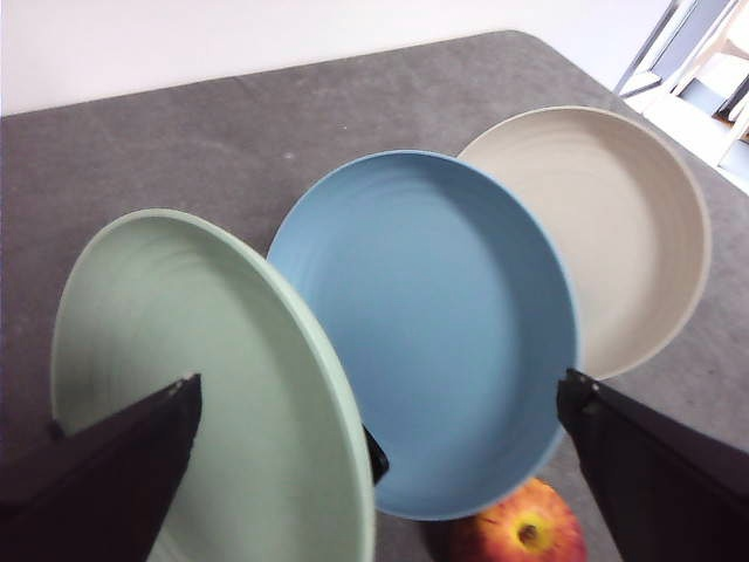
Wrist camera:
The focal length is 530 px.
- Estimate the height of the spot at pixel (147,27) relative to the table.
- approximately 66 mm
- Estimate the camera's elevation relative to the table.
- approximately 346 mm
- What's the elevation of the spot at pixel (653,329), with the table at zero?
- approximately 101 mm
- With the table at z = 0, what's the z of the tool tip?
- approximately 231 mm
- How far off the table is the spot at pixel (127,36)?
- approximately 60 mm
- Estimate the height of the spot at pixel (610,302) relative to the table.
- approximately 89 mm
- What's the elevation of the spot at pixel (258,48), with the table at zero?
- approximately 28 mm
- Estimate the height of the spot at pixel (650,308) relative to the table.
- approximately 105 mm
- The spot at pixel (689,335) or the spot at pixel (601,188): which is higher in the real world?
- the spot at pixel (601,188)
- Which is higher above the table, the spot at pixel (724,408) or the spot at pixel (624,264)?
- the spot at pixel (624,264)
